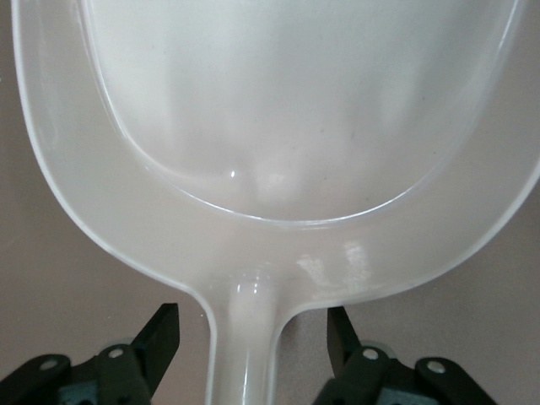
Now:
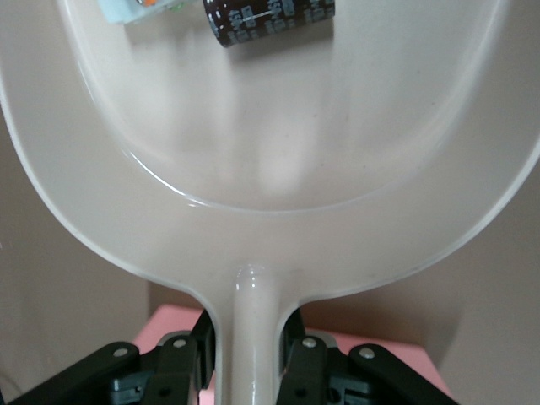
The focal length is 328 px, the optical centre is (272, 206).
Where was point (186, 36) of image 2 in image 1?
out of view
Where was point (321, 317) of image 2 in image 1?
out of view
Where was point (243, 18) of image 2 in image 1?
out of view
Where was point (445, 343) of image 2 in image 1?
out of view
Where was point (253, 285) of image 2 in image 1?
moved
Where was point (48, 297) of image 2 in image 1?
out of view
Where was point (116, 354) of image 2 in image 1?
on the gripper
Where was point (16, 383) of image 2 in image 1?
out of view
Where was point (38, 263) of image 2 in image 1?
out of view
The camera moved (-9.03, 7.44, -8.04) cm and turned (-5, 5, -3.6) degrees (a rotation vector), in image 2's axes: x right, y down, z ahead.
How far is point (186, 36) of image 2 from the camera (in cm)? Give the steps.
Same point in image 1: out of view, so can't triangulate
Depth by eye ≈ 14.5 cm
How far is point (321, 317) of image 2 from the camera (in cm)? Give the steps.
Same point in image 1: out of view, so can't triangulate
Depth by eye ≈ 35.1 cm
